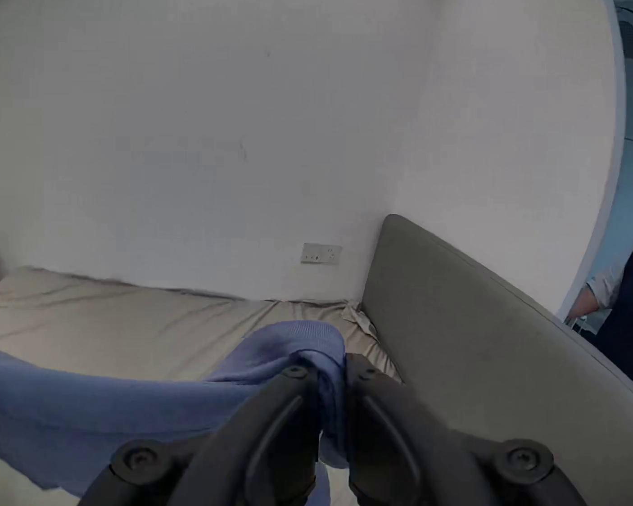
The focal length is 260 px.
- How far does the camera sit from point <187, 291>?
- Estimated at 107.5 cm.
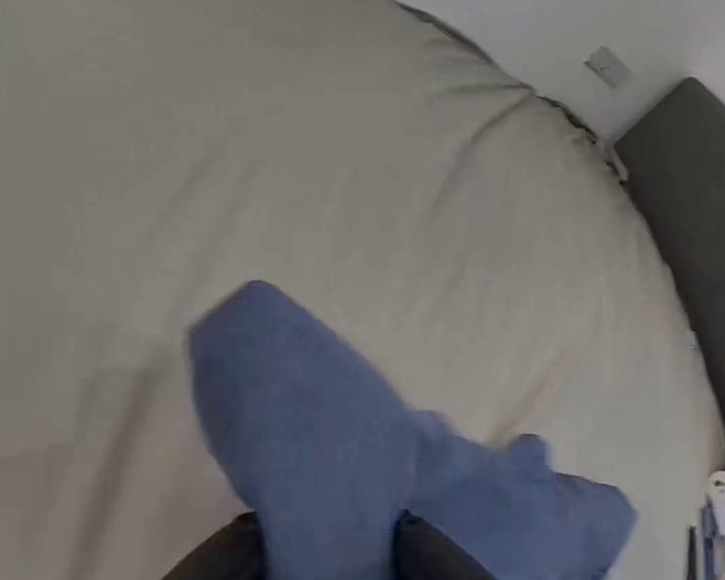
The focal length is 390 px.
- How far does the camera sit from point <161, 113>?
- Estimated at 31.3 cm.
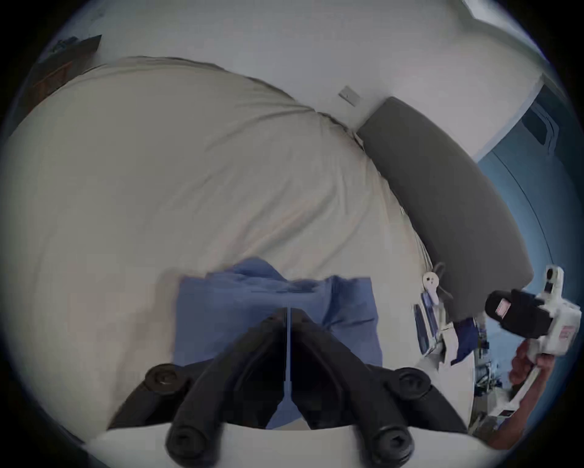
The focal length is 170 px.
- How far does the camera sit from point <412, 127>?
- Estimated at 79.2 cm.
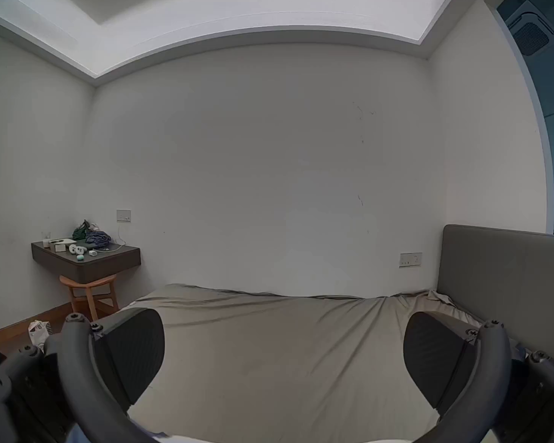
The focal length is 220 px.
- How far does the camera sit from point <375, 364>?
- Estimated at 65.7 cm.
